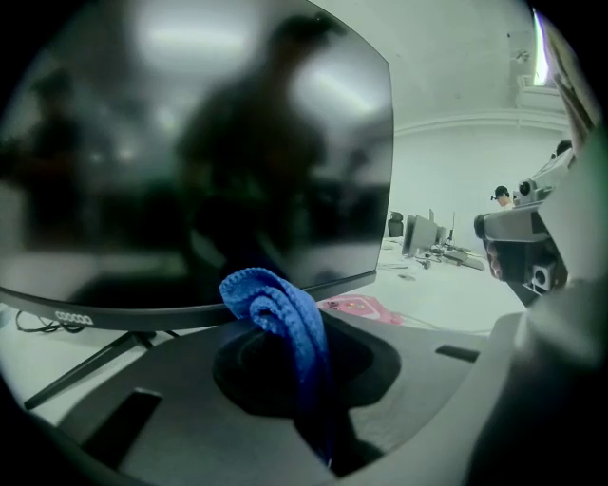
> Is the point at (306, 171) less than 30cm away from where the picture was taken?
yes
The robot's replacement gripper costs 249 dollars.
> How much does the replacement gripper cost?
249 dollars
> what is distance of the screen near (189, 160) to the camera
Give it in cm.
7cm
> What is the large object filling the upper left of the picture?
A computer monitor
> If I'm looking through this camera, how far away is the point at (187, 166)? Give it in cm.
7cm
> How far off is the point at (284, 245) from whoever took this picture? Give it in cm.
11cm
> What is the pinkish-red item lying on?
A white table
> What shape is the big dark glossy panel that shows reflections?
Rectangular
